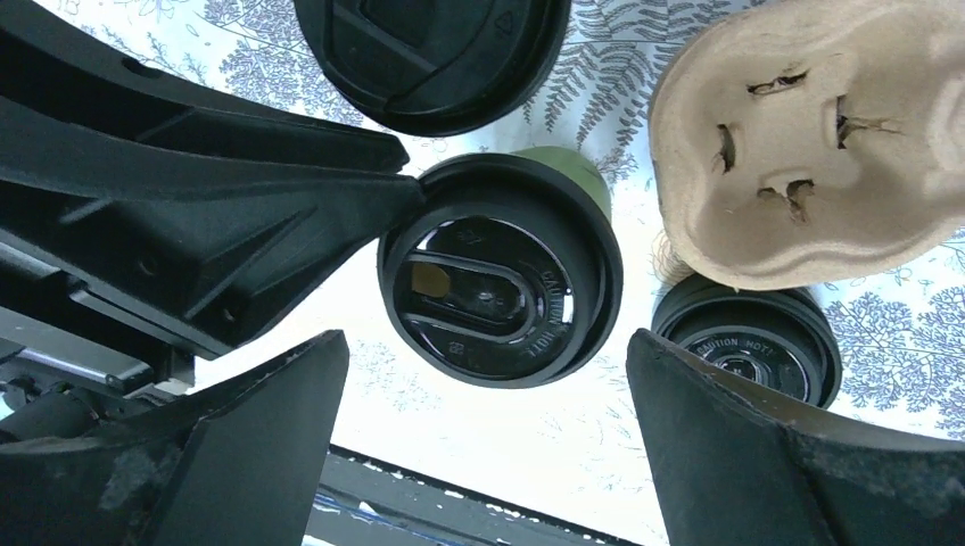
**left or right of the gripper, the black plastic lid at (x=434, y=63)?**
left

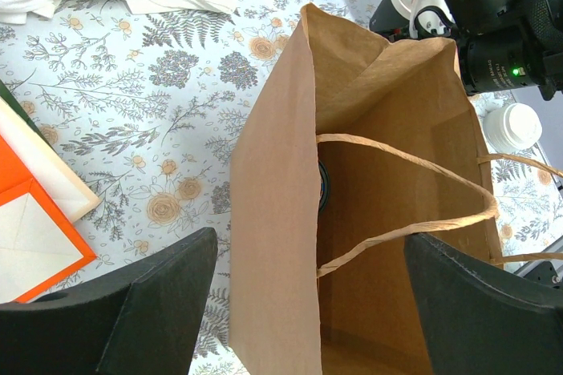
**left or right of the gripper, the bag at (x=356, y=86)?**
right

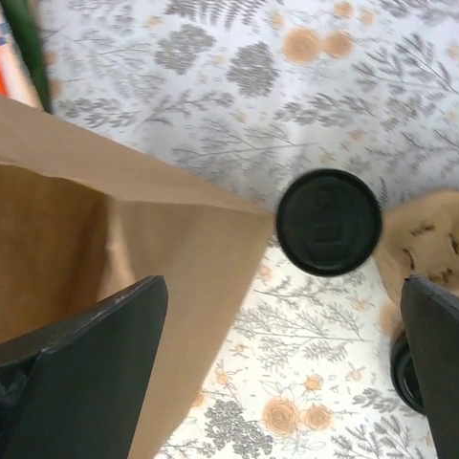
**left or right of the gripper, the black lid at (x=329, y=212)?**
right

